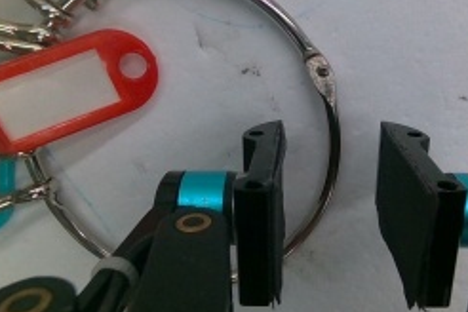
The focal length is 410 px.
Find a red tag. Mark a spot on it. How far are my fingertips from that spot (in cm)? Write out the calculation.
Where the fingertips would meet: pixel (326, 164), depth ≈ 11.4 cm
Red tag: pixel (35, 99), depth ≈ 10.0 cm
Forward = object depth - fingertip depth = 10.0 - 11.4 = -1.4 cm
Right of the fingertips ≈ -7.2 cm
Down from the fingertips ≈ -1.7 cm
Straight-line distance = √(forward² + right² + down²) = √((-1.4)² + (-7.2)² + (-1.7)²) = 7.5 cm
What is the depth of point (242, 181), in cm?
7.0
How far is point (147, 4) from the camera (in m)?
0.106
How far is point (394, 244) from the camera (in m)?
0.084
